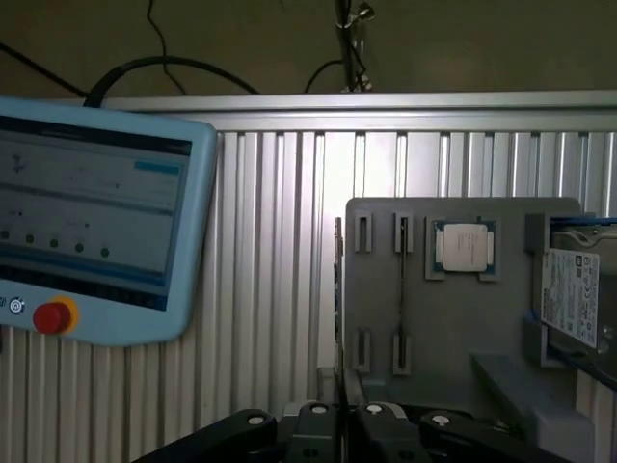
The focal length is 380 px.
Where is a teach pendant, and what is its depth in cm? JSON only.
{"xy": [96, 232], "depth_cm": 37.0}
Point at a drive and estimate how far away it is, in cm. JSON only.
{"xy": [576, 294], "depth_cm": 27.0}
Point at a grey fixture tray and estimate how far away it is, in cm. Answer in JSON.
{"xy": [434, 318], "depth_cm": 35.6}
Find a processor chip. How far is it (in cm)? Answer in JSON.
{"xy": [464, 244], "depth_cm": 33.9}
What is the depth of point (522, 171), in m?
0.350
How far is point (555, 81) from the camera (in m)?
1.065
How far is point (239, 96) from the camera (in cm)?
38.1
